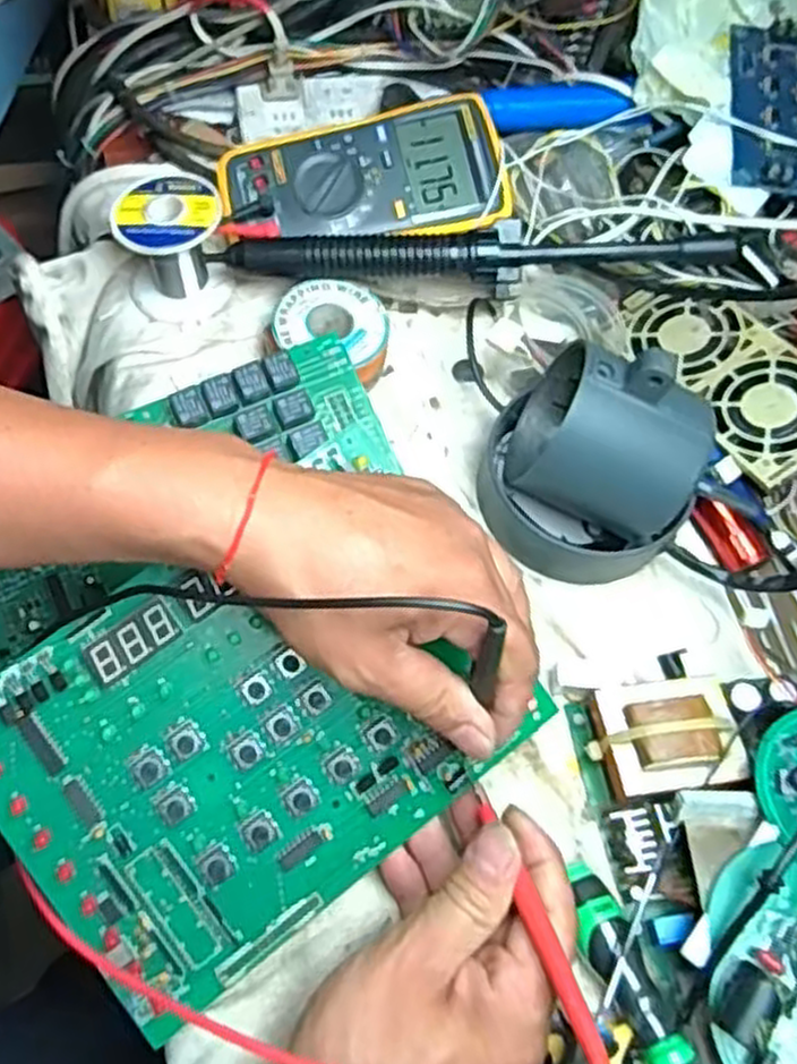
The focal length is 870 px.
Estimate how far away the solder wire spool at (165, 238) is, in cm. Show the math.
Endpoints: (169, 176), (170, 299)
Real span ≈ 7.6 cm
Span in pixels = √((170 - 169)² + (299 - 176)²) = 123 px
Distance = focal length · real span / span in pixels = 870 · 7.6 / 123 = 53.8 cm
